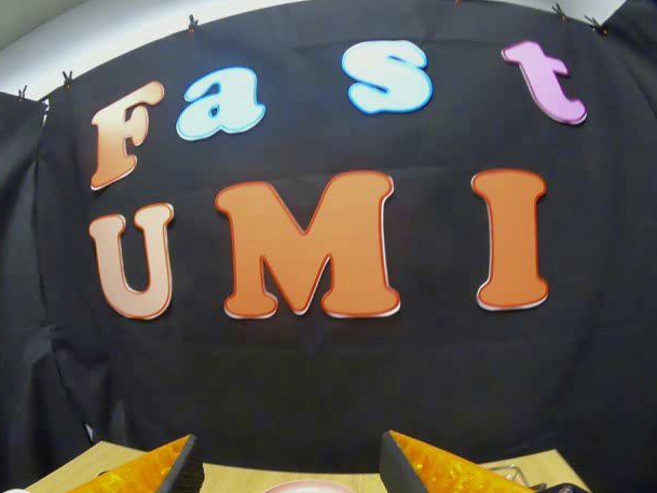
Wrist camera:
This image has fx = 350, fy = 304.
What's the length of the vector from pixel column 127, row 264 to pixel column 462, row 124 in meters? Format: JSON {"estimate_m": 0.898}
Range to pixel column 408, row 242 in meters? Format: JSON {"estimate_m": 0.683}
Depth comparison between pixel column 90, row 140 and pixel column 256, row 259: which is farther? Format: JSON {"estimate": "pixel column 90, row 140"}
Looking at this photo, what's the depth of pixel column 462, row 124 in meters? Format: JSON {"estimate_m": 0.689}
Give me the range from the camera to pixel column 208, row 289. [meters] Format: JSON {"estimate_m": 0.763}
What depth would a depth sensor at the camera report for pixel column 205, row 274 in meters? Format: JSON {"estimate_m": 0.767}
How far away does pixel column 127, row 264 sit from the point where this was shot in meters? Format: JSON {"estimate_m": 0.827}
